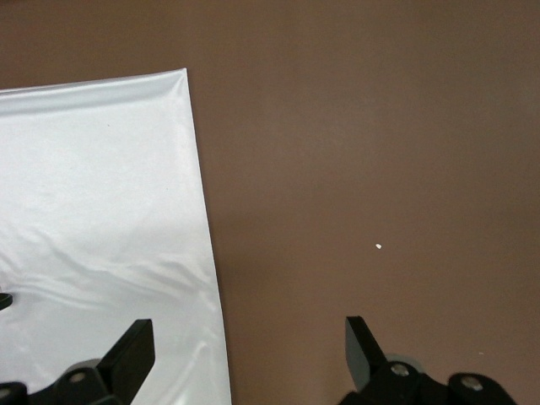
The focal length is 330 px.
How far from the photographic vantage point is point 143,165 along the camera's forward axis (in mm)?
575

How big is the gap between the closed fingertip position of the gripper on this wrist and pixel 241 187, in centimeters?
43.2

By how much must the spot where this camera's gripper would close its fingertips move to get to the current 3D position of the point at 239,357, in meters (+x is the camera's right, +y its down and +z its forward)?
(-0.051, 0.229, 0.448)

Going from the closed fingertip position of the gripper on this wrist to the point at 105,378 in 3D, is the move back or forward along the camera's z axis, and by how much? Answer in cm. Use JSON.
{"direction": "back", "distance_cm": 5.3}

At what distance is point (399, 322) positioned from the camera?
2.018 feet

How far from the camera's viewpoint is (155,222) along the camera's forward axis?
0.584 meters

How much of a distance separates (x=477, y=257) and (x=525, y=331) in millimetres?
176

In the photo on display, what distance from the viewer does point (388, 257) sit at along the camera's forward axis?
1.980 ft

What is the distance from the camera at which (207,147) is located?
0.577 meters

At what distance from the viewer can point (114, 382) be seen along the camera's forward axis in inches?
4.46

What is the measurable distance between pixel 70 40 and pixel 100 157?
20.5 centimetres

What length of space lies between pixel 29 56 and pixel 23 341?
0.509 metres

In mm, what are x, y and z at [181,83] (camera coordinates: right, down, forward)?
(-156, -209, 563)

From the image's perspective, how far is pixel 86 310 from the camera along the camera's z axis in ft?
1.948

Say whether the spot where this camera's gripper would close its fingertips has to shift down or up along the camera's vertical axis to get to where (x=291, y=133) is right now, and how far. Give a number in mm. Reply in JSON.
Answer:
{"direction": "up", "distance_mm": 184}

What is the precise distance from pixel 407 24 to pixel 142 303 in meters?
0.689

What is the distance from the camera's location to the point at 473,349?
624mm

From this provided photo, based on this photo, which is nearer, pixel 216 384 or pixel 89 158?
pixel 89 158

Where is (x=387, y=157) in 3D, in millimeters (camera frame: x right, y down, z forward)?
(209, -84, 587)

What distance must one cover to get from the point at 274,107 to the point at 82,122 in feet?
1.104

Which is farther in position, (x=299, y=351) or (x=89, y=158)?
(x=299, y=351)

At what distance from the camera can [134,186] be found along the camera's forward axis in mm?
577

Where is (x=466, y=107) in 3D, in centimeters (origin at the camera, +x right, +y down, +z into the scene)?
(35.0, -17.4, 58.3)

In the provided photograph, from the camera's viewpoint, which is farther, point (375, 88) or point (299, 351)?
point (299, 351)

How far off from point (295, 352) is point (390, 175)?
374 mm
